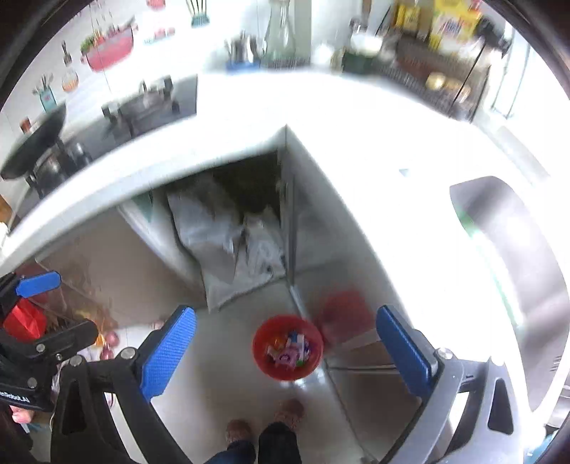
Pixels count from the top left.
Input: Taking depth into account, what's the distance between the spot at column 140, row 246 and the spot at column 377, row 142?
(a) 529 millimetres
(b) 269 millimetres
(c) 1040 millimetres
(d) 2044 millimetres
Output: a
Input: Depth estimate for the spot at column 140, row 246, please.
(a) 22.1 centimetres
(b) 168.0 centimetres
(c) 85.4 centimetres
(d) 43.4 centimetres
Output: d
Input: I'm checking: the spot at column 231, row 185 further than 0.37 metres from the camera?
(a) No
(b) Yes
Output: b
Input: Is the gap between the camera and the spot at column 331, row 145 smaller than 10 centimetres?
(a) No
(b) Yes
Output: a
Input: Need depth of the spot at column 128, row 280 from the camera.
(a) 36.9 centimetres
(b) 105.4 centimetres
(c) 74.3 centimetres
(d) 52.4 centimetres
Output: d
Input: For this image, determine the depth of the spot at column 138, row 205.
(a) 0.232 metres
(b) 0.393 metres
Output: b
